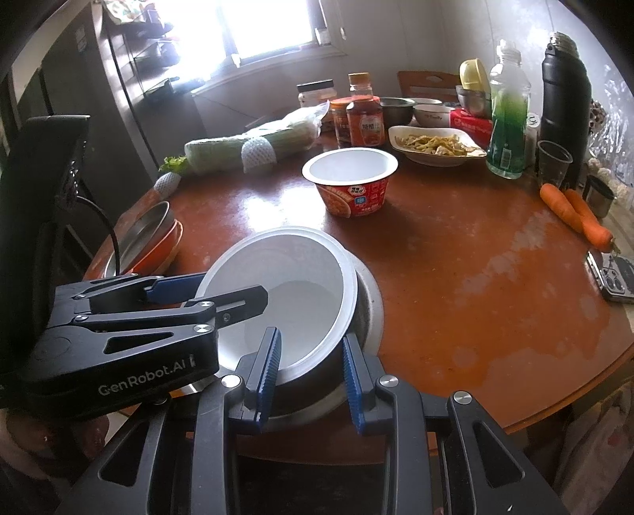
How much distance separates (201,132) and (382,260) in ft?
4.754

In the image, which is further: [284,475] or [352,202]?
[352,202]

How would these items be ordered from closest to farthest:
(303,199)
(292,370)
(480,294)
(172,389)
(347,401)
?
(172,389), (292,370), (347,401), (480,294), (303,199)

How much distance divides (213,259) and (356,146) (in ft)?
0.988

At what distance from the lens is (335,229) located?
10.44 inches

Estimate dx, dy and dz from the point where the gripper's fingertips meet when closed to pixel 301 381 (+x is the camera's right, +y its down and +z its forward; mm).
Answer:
(-6, 16, -22)

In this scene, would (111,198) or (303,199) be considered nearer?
(303,199)

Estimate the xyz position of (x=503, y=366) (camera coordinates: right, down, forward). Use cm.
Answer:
(13.8, 7.0, 12.7)

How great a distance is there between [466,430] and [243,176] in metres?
0.479

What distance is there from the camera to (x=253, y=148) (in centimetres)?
37.1

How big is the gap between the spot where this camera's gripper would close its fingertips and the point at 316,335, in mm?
34

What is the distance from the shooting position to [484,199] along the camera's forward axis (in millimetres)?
254

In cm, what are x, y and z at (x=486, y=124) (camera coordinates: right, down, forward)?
(31.9, -26.8, 30.1)

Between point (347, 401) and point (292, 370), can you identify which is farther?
point (347, 401)

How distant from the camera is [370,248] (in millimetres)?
234

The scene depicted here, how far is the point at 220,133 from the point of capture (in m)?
1.261

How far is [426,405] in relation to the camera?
67 millimetres

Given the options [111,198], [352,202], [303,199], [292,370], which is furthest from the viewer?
[111,198]

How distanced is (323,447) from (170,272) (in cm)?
26.5

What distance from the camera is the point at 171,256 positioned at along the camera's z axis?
0.845ft

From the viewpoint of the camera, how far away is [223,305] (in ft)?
0.397

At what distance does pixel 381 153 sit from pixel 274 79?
1256mm

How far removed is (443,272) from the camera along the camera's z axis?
0.196 metres

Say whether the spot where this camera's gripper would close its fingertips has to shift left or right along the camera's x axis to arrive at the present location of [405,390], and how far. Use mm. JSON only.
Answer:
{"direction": "right", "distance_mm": 30}

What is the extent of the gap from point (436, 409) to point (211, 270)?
0.524 ft

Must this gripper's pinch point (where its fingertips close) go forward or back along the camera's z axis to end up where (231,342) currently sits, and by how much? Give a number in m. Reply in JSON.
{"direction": "forward", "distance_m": 0.026}

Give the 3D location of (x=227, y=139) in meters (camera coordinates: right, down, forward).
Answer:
(-0.168, -0.260, 0.412)
